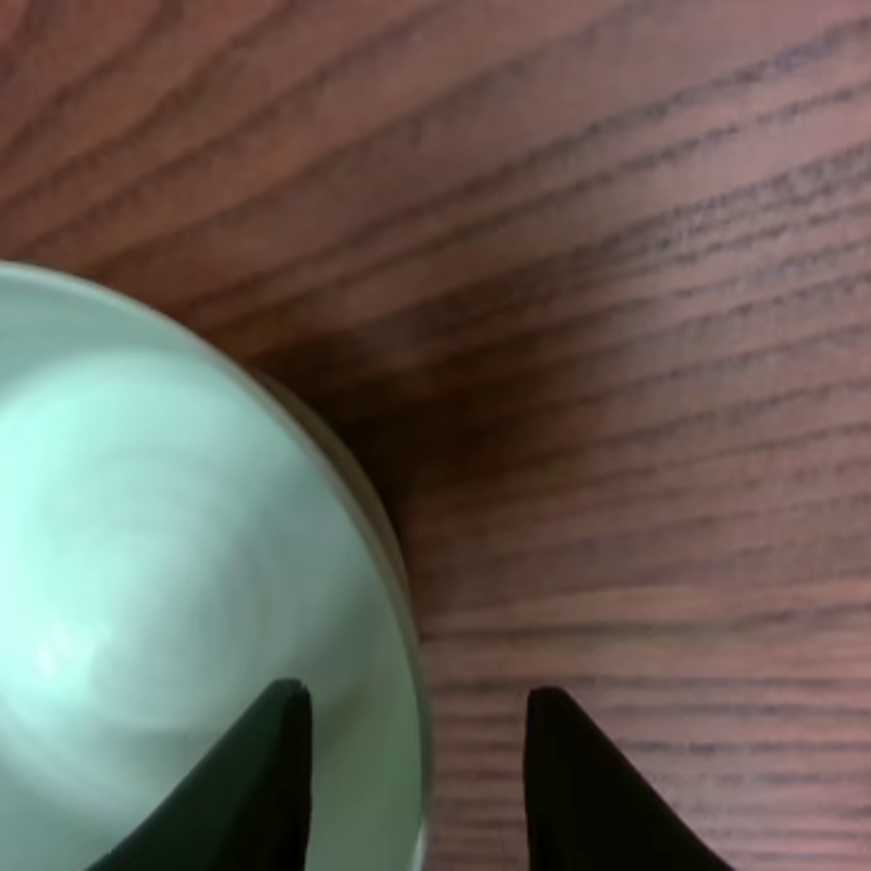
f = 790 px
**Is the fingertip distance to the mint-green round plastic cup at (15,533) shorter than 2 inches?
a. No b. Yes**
a.

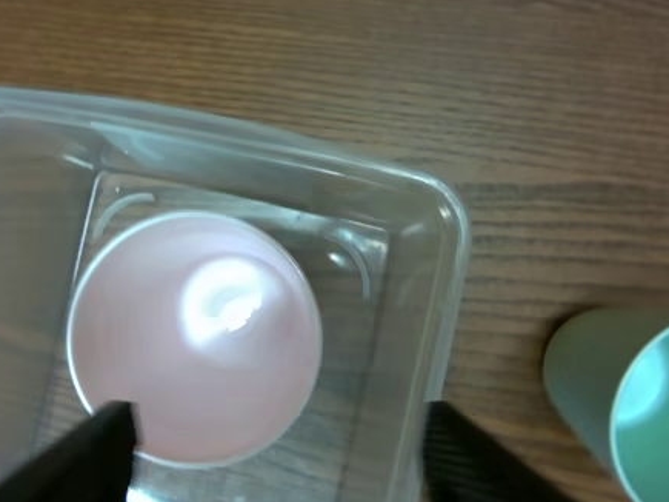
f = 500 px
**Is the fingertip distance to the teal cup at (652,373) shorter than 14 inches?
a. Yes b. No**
a.

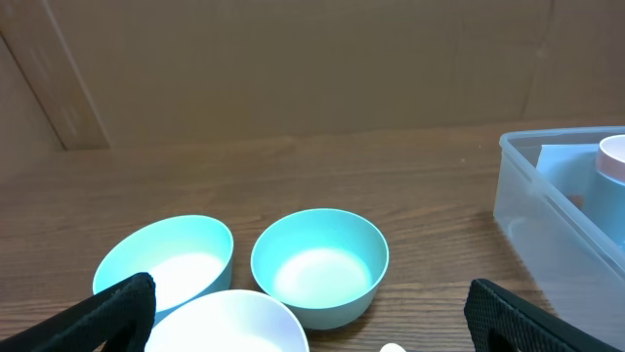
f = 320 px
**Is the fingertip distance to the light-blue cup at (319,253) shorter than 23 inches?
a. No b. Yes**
b.

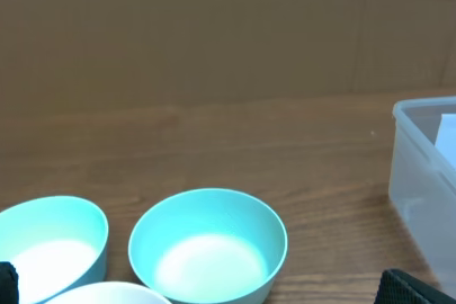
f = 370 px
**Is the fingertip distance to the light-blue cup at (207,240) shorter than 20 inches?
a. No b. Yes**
b.

